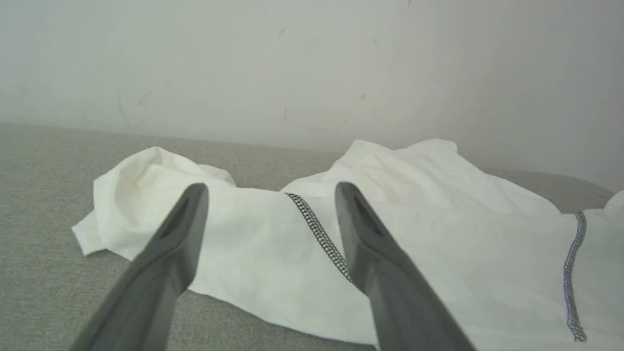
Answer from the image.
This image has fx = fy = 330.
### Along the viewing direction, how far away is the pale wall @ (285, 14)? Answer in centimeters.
45

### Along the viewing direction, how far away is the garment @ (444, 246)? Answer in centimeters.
27

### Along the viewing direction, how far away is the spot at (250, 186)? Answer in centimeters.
31

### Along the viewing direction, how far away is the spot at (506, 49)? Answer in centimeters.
55

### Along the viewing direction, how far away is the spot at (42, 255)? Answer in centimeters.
20

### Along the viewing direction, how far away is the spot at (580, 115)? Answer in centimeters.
66

